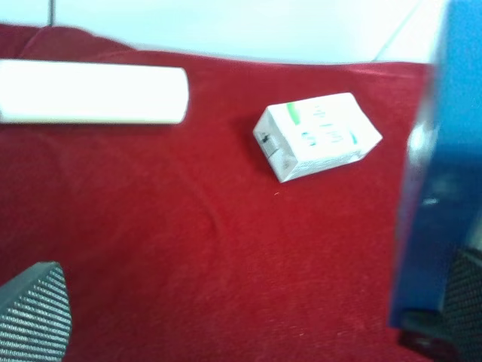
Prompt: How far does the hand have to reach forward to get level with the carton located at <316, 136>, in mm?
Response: 318 mm from the fingertips.

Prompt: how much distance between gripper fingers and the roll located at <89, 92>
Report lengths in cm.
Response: About 30 cm.

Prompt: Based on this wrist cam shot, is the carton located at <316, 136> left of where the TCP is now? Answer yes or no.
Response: No.

